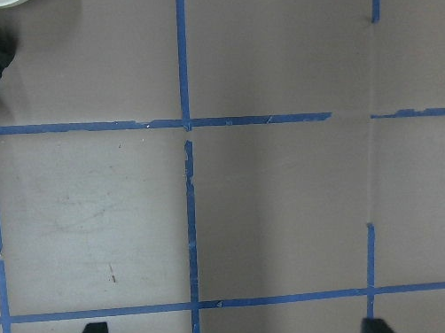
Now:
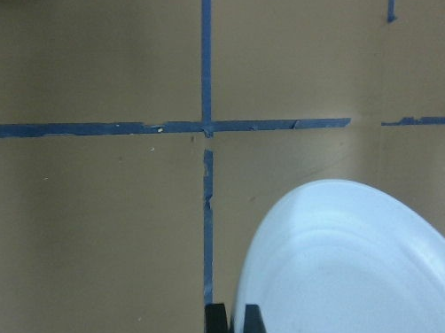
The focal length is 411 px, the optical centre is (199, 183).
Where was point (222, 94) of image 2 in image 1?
[199, 98]
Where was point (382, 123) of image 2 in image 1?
[372, 116]
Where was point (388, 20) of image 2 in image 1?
[373, 21]
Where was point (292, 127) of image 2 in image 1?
[266, 121]
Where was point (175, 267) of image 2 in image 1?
[162, 226]
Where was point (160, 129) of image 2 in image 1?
[148, 125]
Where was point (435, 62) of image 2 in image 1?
[442, 53]
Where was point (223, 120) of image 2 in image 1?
[201, 117]
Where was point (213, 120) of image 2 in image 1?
[191, 117]
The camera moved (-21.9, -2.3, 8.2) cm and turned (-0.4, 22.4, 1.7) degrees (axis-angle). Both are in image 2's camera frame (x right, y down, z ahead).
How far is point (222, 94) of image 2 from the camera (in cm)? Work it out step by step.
Match in image 1: (199, 98)
Lens distortion: small
Without the rotation = (199, 98) rotated by (0.4, -22.4, -1.7) degrees = (27, 90)
Parallax in x = 27 - 222 = -195 px
Pixels from centre = 27 - 199 = -172 px
Depth = (focal length × move right - pixels from centre × move ahead) / parallax = (411 × (-21.9) - (-172) × 8.2) / (-195) = (-9000.9 - (-1410.4)) / (-195) = -7590.5 / (-195) = 38.9 cm
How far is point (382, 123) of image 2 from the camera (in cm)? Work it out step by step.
Match in image 1: (372, 116)
Lens distortion: small
Without the rotation = (372, 116) rotated by (0.4, -22.4, -1.7) degrees = (200, 116)
Parallax in x = 200 - 382 = -182 px
Pixels from centre = 200 - 199 = 1 px
Depth = (focal length × move right - pixels from centre × move ahead) / parallax = (411 × (-21.9) - 1 × 8.2) / (-182) = (-9000.9 - 8.2) / (-182) = -9009.1 / (-182) = 49.5 cm
